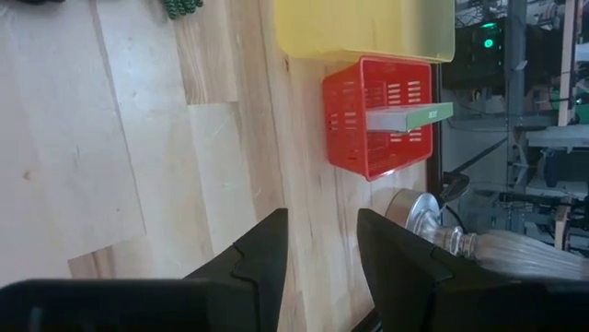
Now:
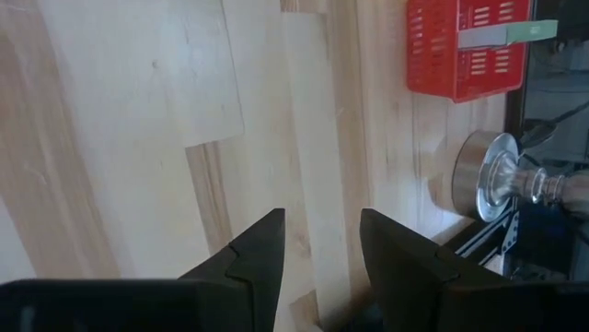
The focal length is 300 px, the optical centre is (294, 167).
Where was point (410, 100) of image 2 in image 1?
[333, 173]
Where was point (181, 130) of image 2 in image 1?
[63, 242]
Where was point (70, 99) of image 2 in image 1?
out of view
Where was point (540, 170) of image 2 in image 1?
[457, 228]
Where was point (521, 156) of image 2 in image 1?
[443, 209]
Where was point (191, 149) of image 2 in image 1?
[76, 260]
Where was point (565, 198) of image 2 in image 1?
[478, 256]
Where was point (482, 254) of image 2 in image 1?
hidden
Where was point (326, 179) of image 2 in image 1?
hidden
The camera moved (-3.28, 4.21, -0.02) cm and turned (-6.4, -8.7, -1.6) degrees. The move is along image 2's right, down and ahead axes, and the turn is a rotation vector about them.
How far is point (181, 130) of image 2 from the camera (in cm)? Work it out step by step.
Same point in image 1: (63, 242)
Lens distortion: small
With the camera's turn undone = (63, 242) rotated by (6.4, 8.7, 1.6) degrees = (131, 197)
Parallax in y = 197 − 130 = 67 px
Pixels from centre = 197 − 167 = 30 px
Depth = (focal length × move down − pixels from centre × move ahead) / parallax = (300 × 4.21 − 30 × (-0.02)) / 67 = (1263 − (-0.6)) / 67 = 1263.6 / 67 = 18.9 cm
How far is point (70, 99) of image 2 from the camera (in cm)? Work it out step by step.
Same point in image 1: out of view, so can't triangulate
Depth by eye ≈ 15.3 cm
